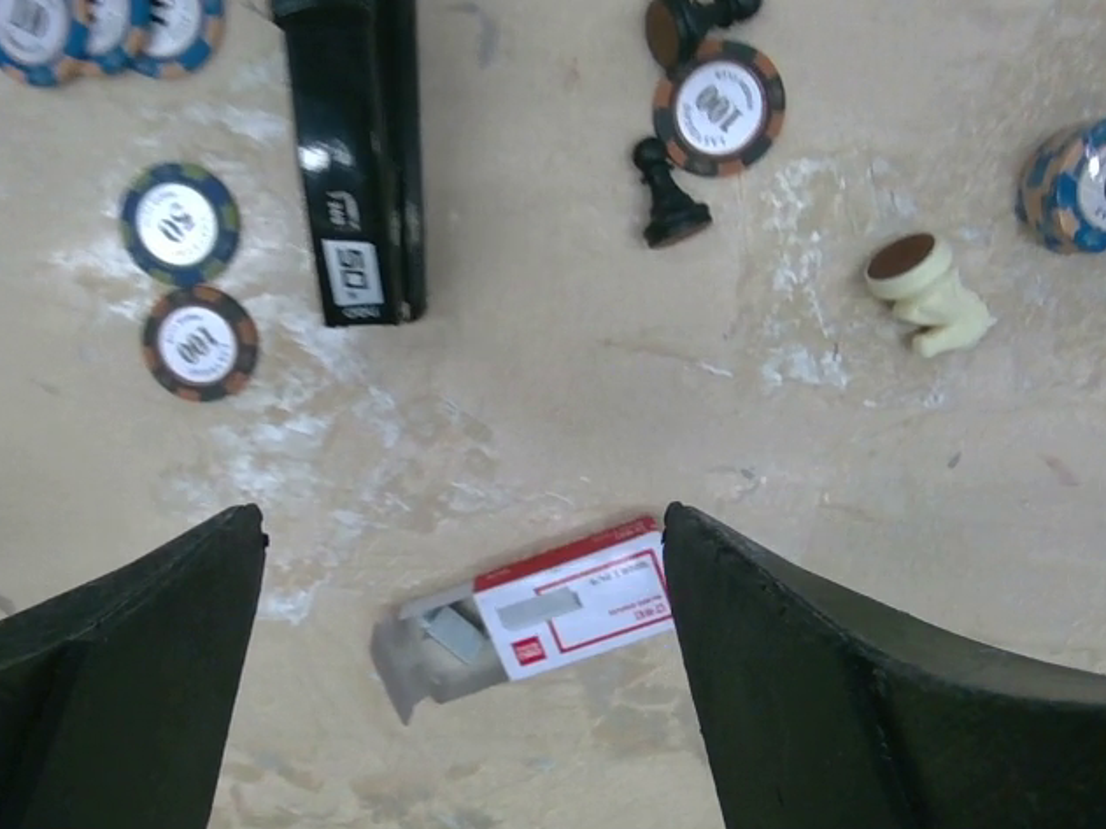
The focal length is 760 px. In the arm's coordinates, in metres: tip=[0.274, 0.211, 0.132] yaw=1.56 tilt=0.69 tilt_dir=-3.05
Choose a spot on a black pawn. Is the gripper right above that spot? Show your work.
Black pawn: at (666, 202)
Spot straight below the gripper: (489, 461)
Gap right in the picture ≈ 0.055 m
Gap up in the picture ≈ 0.084 m
Picture right, in the arm's axes = (cos(yaw), sin(yaw)) = (cos(1.56), sin(1.56)) = (0.011, 1.000)
Picture up, in the arm's axes = (-sin(yaw), cos(yaw)) = (-1.000, 0.011)
Move = gap right * picture right + gap up * picture up = 0.055 * (0.011, 1.000) + 0.084 * (-1.000, 0.011) = (-0.083, 0.056) m
New position = tip + move = (0.274, 0.211) + (-0.083, 0.056) = (0.191, 0.267) m
Length of the move = sqrt((-0.083)^2 + 0.056^2) = 0.100 m
Lined up (within 0.02 m)? 0.100 >= 0.02, so no
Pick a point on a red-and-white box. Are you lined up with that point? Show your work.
Red-and-white box: at (579, 605)
Spot straight below the gripper: (489, 461)
Gap right in the picture ≈ 0.033 m
Gap up in the picture ≈ -0.049 m
Picture right, in the arm's axes = (cos(yaw), sin(yaw)) = (cos(1.56), sin(1.56)) = (0.011, 1.000)
Picture up, in the arm's axes = (-sin(yaw), cos(yaw)) = (-1.000, 0.011)
Move = gap right * picture right + gap up * picture up = 0.033 * (0.011, 1.000) + (-0.049) * (-1.000, 0.011) = (0.049, 0.032) m
New position = tip + move = (0.274, 0.211) + (0.049, 0.032) = (0.323, 0.243) m
Length of the move = sqrt(0.049^2 + 0.032^2) = 0.059 m
Lined up (within 0.02 m)? 0.059 >= 0.02, so no
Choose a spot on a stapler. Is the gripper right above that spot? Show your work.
Stapler: at (360, 158)
Spot straight below the gripper: (489, 461)
Gap right in the picture ≈ -0.032 m
Gap up in the picture ≈ 0.090 m
Picture right, in the arm's axes = (cos(yaw), sin(yaw)) = (cos(1.56), sin(1.56)) = (0.011, 1.000)
Picture up, in the arm's axes = (-sin(yaw), cos(yaw)) = (-1.000, 0.011)
Move = gap right * picture right + gap up * picture up = -0.032 * (0.011, 1.000) + 0.090 * (-1.000, 0.011) = (-0.090, -0.031) m
New position = tip + move = (0.274, 0.211) + (-0.090, -0.031) = (0.184, 0.180) m
Length of the move = sqrt((-0.090)^2 + (-0.031)^2) = 0.095 m
Lined up (within 0.02 m)? 0.095 >= 0.02, so no
